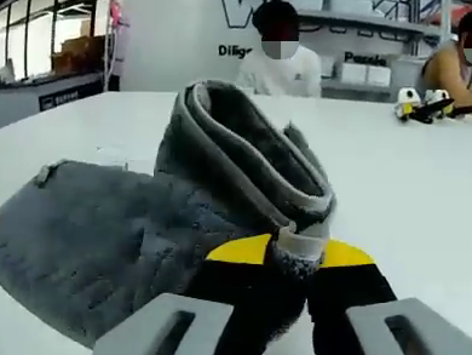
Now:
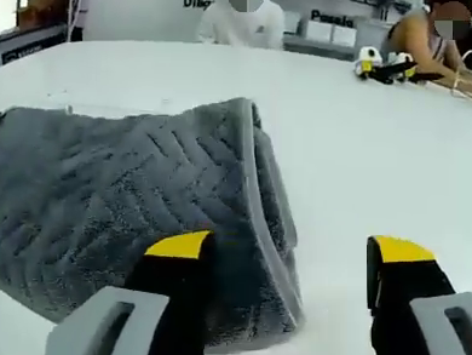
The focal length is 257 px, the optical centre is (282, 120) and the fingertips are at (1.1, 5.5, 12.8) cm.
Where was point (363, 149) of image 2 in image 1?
[413, 194]
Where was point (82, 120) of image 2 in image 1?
[142, 179]
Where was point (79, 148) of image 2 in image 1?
[144, 208]
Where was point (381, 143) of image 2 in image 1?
[428, 186]
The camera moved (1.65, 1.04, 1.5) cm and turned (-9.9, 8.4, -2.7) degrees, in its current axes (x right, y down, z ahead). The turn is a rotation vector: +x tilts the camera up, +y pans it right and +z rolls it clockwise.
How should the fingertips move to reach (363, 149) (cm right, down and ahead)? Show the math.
Same point in image 1: (413, 194)
Lens distortion: too large to triangulate
Depth by eye: about 29.9 cm
Right of the camera: about 9.8 cm
Down from the camera: about 3.5 cm
Offset = (right, down, depth) - fingertips = (9.8, 3.5, 29.9) - (1.1, 5.5, 12.8) = (8.7, -2.0, 17.1) cm
Between the fingers? no
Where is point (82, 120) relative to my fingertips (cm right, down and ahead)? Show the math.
Same point in image 1: (142, 179)
Lens distortion: too large to triangulate
Depth by eye: about 20.1 cm
Right of the camera: about -20.2 cm
Down from the camera: about 0.0 cm
Offset = (right, down, depth) - fingertips = (-20.2, 0.0, 20.1) - (1.1, 5.5, 12.8) = (-21.3, -5.5, 7.3) cm
Between the fingers? no
